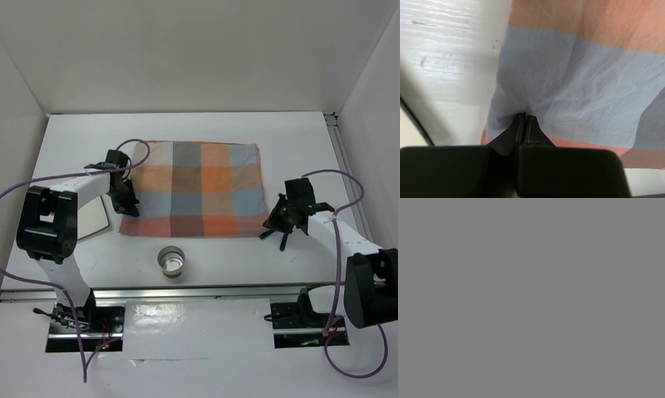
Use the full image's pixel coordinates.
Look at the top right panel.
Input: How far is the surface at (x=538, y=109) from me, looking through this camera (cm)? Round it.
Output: 14
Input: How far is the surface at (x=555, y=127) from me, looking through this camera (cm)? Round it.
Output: 16
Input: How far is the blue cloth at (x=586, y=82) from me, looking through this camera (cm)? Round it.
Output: 14
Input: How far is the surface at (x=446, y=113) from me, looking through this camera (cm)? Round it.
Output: 14
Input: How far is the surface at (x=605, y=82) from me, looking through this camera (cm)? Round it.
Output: 14
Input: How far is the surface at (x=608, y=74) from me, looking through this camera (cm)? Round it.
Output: 14
